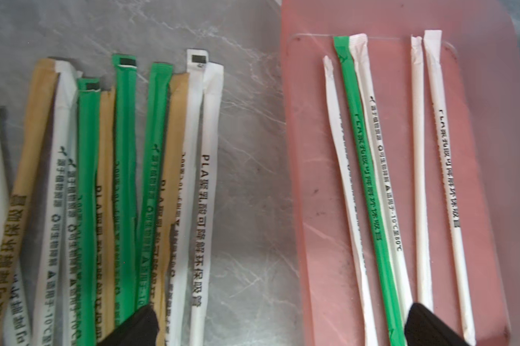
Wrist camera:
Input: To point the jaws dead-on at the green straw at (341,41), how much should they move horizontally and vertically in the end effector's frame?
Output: Jog 4.6 cm right and 8.4 cm up.
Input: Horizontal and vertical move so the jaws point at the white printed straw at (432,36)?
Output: 12.8 cm right and 8.7 cm up, roughly.
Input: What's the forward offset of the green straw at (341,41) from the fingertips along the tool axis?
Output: About 17.0 cm, forward only.
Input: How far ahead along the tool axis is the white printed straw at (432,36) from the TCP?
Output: 18.5 cm from the fingertips.
